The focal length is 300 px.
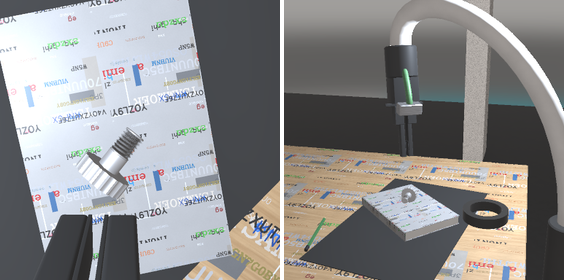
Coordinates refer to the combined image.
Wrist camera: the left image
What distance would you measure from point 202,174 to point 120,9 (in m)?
0.138

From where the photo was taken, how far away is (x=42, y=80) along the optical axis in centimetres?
22.4

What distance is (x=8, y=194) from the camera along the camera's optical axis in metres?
0.250

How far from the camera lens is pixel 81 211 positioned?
0.233 metres

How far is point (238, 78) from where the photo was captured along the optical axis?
0.831 feet

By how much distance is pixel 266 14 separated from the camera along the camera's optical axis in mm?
250

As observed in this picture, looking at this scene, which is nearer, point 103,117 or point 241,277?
point 103,117

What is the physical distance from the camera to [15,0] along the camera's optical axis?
0.238m

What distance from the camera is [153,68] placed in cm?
22.8

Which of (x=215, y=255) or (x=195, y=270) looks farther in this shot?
(x=195, y=270)

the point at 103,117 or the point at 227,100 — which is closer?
the point at 103,117

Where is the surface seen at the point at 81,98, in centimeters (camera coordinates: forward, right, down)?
(22.6, -4.4, -3.1)

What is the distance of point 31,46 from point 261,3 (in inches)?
7.36

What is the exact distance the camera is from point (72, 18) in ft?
0.726

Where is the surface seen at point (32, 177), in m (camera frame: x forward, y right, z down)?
(0.229, -0.082, 0.029)

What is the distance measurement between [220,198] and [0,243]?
187 millimetres

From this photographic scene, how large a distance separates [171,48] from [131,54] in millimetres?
30
